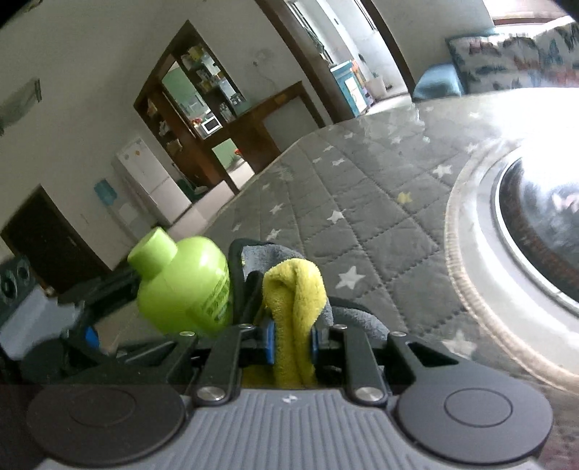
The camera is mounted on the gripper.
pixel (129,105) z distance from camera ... 315.9 centimeters
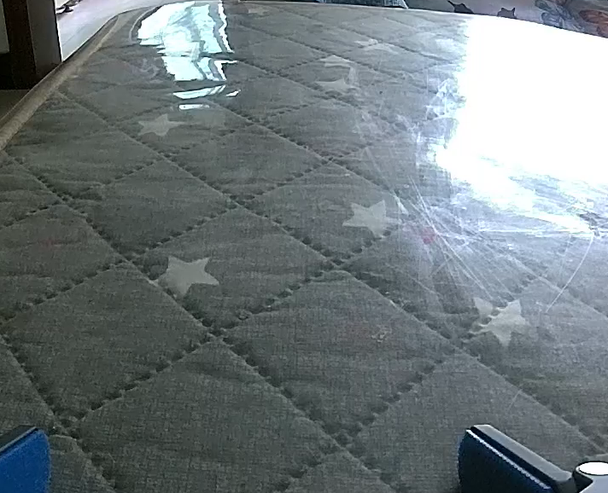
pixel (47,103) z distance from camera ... 32.3 centimeters
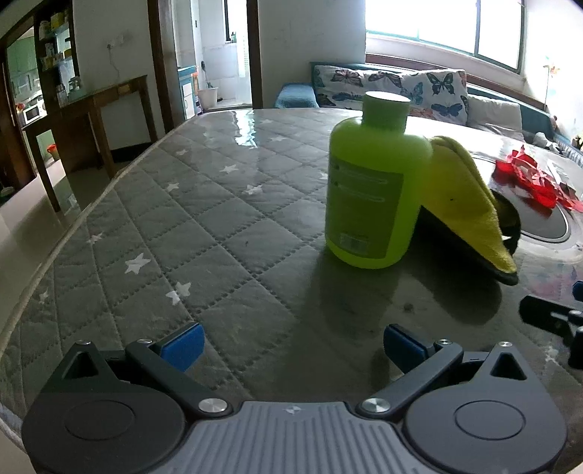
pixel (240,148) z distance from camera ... 38.7 centimeters
